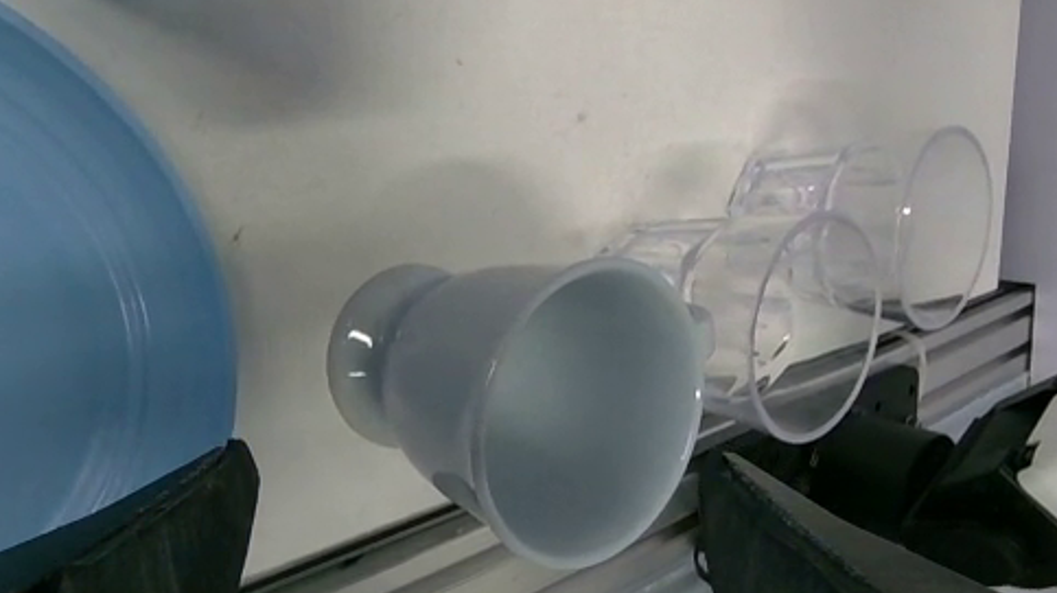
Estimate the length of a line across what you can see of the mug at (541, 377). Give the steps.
Actual size ~ 12.0 cm
Opposite edges: (396, 267), (678, 482)
Size in the image = sqrt((678 - 396)**2 + (482 - 267)**2) = 355 px
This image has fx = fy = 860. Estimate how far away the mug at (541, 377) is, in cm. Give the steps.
Distance = focal length * actual size / size in the image = 860 * 12.0 / 355 = 29.1 cm
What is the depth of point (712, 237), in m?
0.316
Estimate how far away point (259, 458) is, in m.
0.277
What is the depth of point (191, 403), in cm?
24.2
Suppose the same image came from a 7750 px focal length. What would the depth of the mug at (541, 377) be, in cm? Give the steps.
Distance = focal length * actual size / size in the image = 7750 * 12.0 / 355 = 262.0 cm
